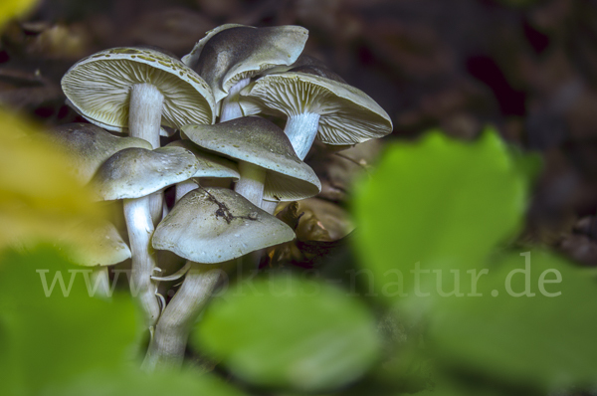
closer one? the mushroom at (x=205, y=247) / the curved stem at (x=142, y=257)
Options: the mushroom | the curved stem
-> the mushroom
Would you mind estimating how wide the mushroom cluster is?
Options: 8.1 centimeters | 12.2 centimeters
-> 12.2 centimeters
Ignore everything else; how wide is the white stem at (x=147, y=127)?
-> 1.3 centimeters
